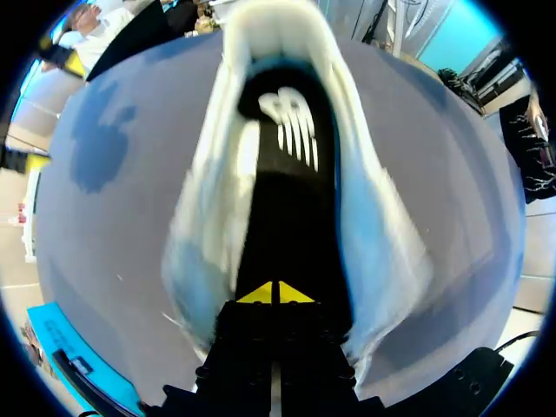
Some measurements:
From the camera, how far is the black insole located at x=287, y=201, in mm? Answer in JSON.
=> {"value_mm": 154}
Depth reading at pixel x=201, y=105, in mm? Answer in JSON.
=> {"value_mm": 167}
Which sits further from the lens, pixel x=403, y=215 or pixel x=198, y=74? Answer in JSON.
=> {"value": "pixel x=198, y=74"}
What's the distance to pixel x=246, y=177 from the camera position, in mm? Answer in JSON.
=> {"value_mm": 159}
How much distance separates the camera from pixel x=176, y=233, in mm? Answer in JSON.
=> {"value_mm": 155}
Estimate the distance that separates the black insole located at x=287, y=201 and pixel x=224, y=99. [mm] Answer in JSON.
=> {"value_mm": 130}
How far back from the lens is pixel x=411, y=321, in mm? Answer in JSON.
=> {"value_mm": 136}
